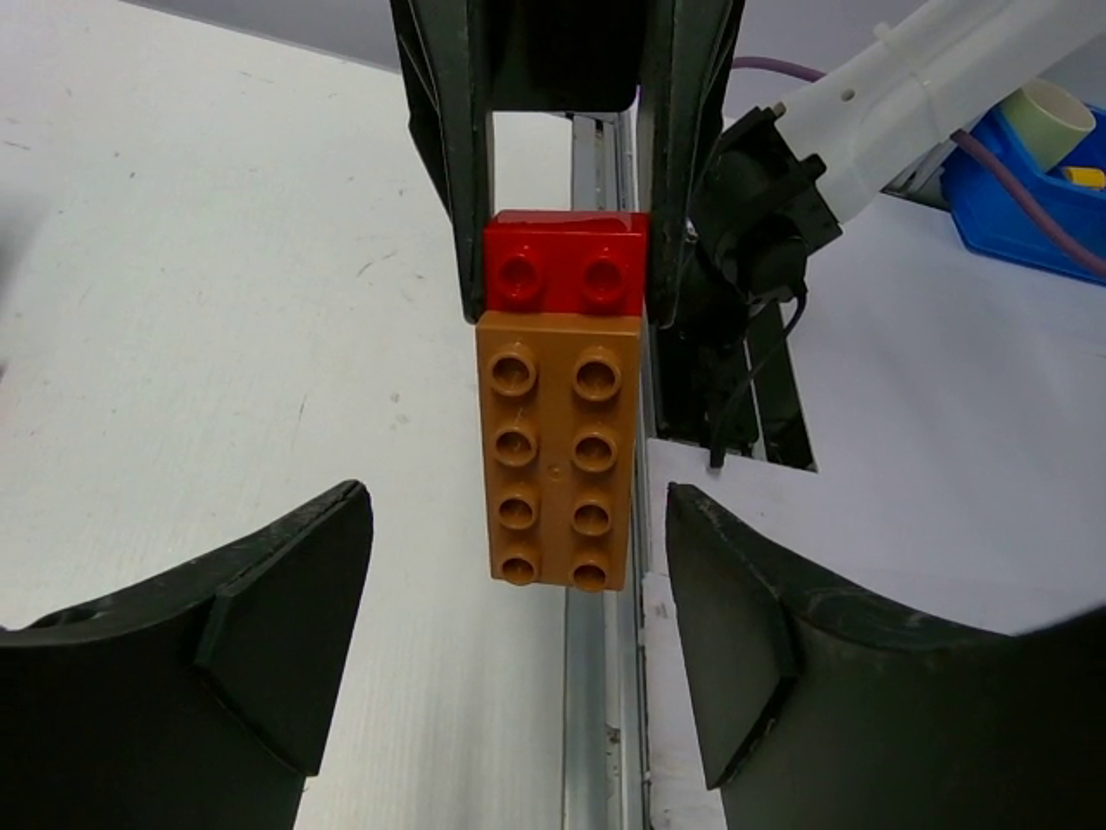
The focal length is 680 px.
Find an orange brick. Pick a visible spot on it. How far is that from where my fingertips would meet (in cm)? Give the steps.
Where the fingertips would meet: pixel (515, 498), depth ≈ 14.9 cm
Orange brick: pixel (559, 372), depth ≈ 13.0 cm
Forward = object depth - fingertip depth = 13.0 - 14.9 = -1.9 cm
Right of the fingertips ≈ 0.9 cm
Down from the fingertips ≈ -2.6 cm
Distance = √(forward² + right² + down²) = √((-1.9)² + 0.9² + (-2.6)²) = 3.3 cm
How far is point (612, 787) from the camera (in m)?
0.319
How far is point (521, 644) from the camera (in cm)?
34.3
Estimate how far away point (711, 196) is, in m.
0.388
